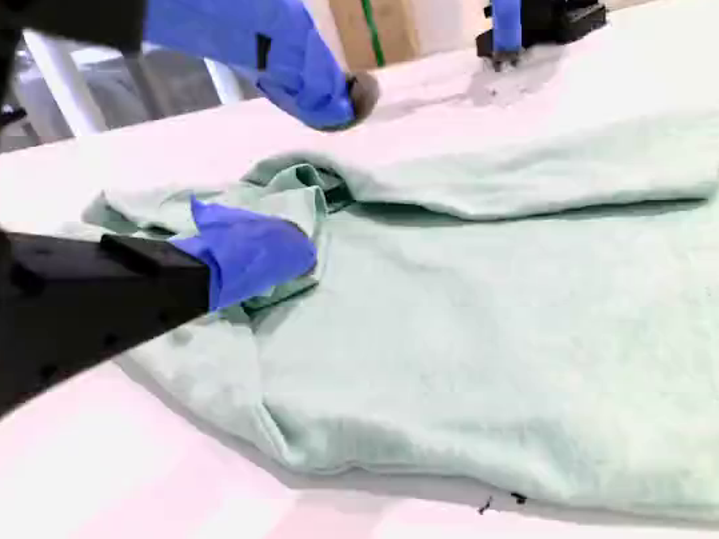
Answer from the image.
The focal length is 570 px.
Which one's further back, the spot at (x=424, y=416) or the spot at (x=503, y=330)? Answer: The spot at (x=503, y=330).
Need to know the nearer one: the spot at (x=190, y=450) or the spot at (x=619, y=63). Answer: The spot at (x=190, y=450).
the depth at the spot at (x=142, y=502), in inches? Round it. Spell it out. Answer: Six inches.
